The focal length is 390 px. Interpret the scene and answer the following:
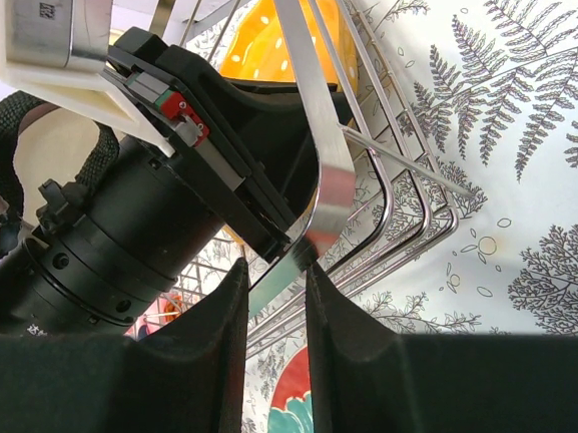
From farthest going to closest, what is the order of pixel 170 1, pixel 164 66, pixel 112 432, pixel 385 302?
pixel 170 1 > pixel 385 302 > pixel 164 66 > pixel 112 432

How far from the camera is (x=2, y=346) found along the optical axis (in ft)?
0.111

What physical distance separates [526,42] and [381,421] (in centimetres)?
19.1

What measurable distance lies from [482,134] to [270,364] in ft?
0.866

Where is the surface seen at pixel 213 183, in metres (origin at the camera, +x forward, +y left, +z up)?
(0.141, 0.027, 0.012)

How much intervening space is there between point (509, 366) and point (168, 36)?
26.70 inches

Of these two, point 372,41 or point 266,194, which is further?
point 372,41

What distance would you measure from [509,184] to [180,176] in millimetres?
148

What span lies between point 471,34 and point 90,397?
228 millimetres

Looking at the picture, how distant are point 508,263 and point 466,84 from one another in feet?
0.304

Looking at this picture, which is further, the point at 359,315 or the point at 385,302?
the point at 385,302

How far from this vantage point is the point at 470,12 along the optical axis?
20.2 cm

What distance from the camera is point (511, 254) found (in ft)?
0.596

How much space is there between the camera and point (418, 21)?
22.9 centimetres

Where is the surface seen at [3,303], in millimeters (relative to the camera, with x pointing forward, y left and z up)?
(138, 102, -31)

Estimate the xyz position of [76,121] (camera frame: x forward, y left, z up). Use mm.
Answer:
(328, 180, 80)

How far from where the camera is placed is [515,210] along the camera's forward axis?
7.12 inches

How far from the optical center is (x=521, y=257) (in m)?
0.178

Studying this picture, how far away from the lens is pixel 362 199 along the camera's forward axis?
26.5 centimetres

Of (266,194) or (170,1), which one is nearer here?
(266,194)

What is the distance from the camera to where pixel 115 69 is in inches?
5.88

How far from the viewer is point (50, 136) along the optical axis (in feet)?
1.065

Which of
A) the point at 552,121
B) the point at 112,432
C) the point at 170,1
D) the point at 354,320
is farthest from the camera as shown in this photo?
the point at 170,1
